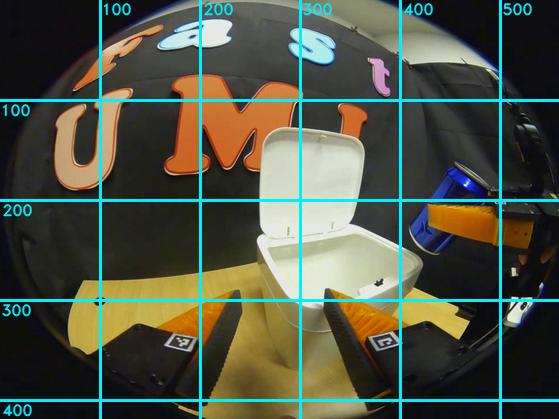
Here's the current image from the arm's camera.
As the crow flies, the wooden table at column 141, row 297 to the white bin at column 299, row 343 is 52.6 centimetres.
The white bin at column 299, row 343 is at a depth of 17.7 centimetres.
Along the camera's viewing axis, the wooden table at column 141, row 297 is 40.4 centimetres out.
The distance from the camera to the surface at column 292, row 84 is 44.5 centimetres.
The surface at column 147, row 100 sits 28.9 centimetres from the camera.
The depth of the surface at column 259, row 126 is 46.0 centimetres.
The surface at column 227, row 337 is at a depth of 8.9 centimetres.
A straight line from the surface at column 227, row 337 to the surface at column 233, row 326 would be 1.7 centimetres long.
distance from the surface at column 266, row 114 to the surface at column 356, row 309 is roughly 51.9 centimetres
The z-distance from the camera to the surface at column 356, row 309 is 10.5 centimetres.
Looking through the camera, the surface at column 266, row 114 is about 45.2 centimetres away.
